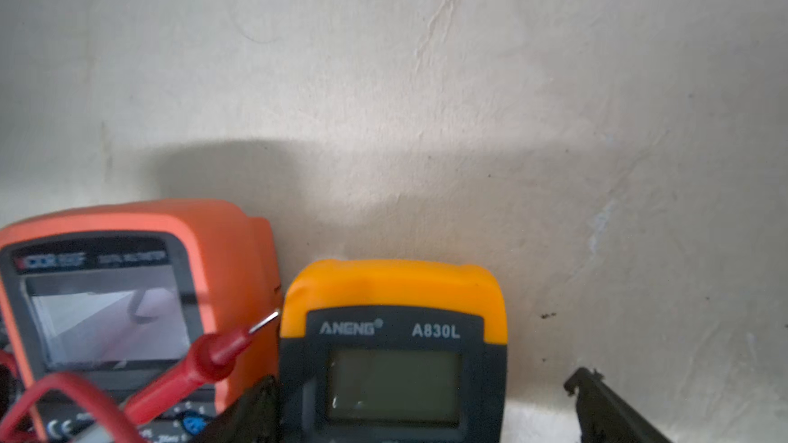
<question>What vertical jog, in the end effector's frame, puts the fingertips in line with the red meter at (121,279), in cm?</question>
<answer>You'd move 3.0 cm up.</answer>
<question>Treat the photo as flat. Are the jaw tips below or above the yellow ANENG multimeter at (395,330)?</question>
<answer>In the photo, the jaw tips are below the yellow ANENG multimeter at (395,330).</answer>
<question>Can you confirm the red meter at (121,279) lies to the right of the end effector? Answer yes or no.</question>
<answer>No</answer>
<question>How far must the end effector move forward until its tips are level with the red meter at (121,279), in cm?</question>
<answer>Close to 1.5 cm.</answer>
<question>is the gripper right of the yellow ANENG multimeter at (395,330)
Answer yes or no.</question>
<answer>Yes</answer>
